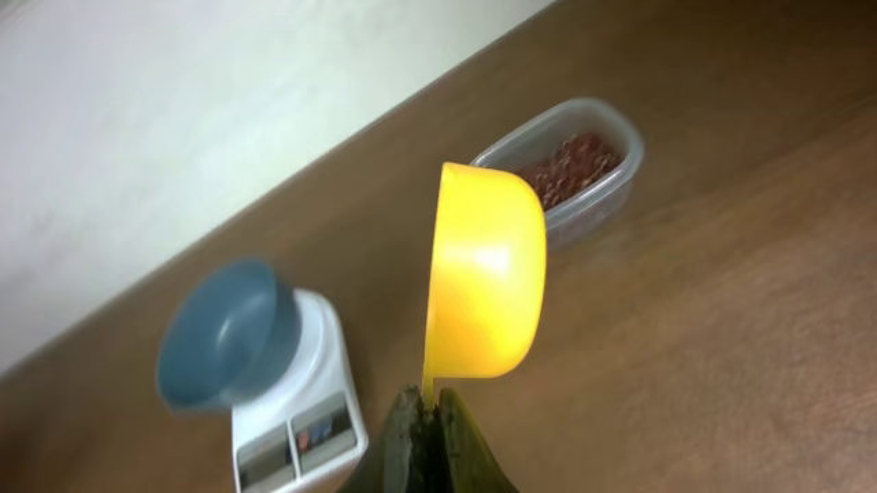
Given the blue bowl and the scale at pixel (299, 438), the farther one from the lens is the blue bowl.
The direct distance between the scale at pixel (299, 438) and the yellow scoop at pixel (488, 244) works out to 41.9cm.
Width-wise, the blue bowl comes in at 16.4cm.
